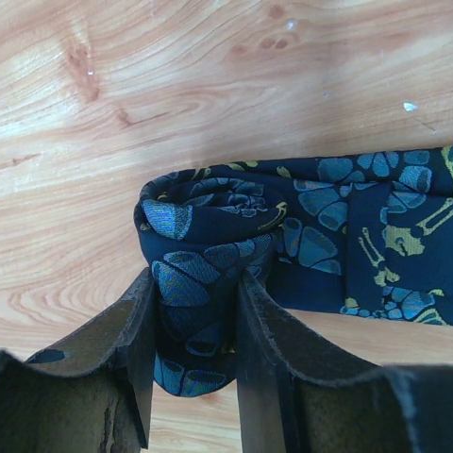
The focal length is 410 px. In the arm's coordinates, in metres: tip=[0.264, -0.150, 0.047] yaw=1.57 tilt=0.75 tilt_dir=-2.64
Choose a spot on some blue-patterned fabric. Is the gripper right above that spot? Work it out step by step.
Blue-patterned fabric: at (431, 236)
Spot straight below the gripper: (231, 250)
Gap right in the image ≈ 0.075 m
Gap up in the image ≈ 0.019 m
Image right, in the arm's axes = (cos(yaw), sin(yaw)) = (cos(1.57), sin(1.57)) = (0.001, 1.000)
Image up, in the arm's axes = (-sin(yaw), cos(yaw)) = (-1.000, 0.001)
Move = gap right × image right + gap up × image up = 0.075 × (0.001, 1.000) + 0.019 × (-1.000, 0.001) = (-0.019, 0.075) m
Goal = tip + move = (0.264, -0.150) + (-0.019, 0.075) = (0.245, -0.075) m
Distance to move = √((-0.019)² + 0.075²) = 0.077 m
Lined up (within 0.02 m)? 0.077 ≥ 0.02, so no
